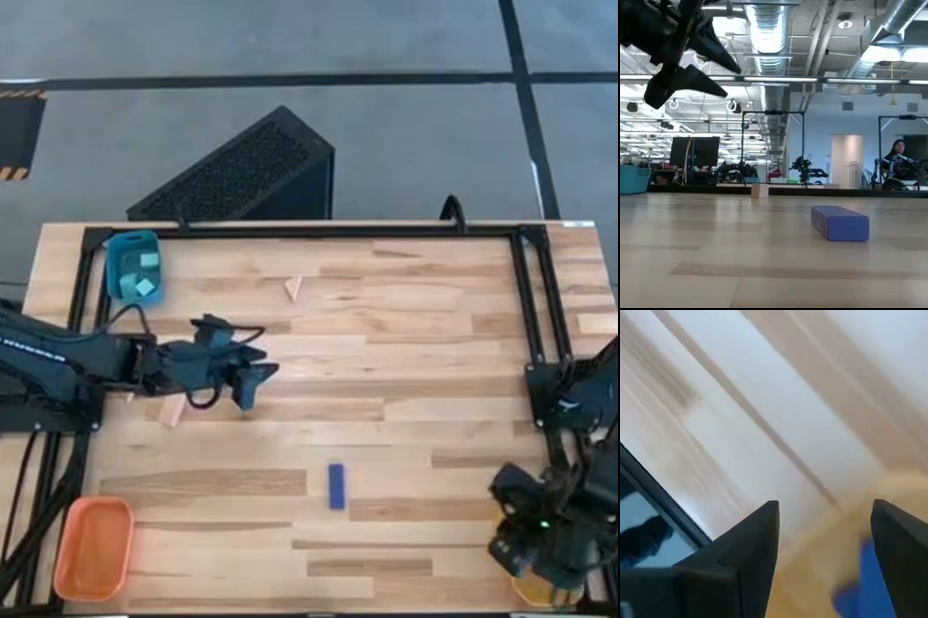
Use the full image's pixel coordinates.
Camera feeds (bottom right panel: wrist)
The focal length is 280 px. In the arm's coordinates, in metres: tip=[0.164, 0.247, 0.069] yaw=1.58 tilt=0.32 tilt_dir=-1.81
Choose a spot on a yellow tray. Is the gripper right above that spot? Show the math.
Yellow tray: at (923, 495)
Where the gripper would land: (852, 461)
Error right in the image: about 0.047 m
Error up in the image: about -0.018 m
Image right, in the arm's axes = (cos(yaw), sin(yaw)) = (cos(1.58), sin(1.58)) = (-0.009, 1.000)
Image up, in the arm's axes = (-sin(yaw), cos(yaw)) = (-1.000, -0.009)
Move = error right * image right + error up * image up = 0.047 * (-0.009, 1.000) + (-0.018) * (-1.000, -0.009) = (0.018, 0.047) m
Goal = tip + move = (0.164, 0.247) + (0.018, 0.047) = (0.182, 0.294) m
Distance to move = sqrt(0.018^2 + 0.047^2) = 0.050 m
Lined up (within 0.02 m)? 0.050 >= 0.02, so no
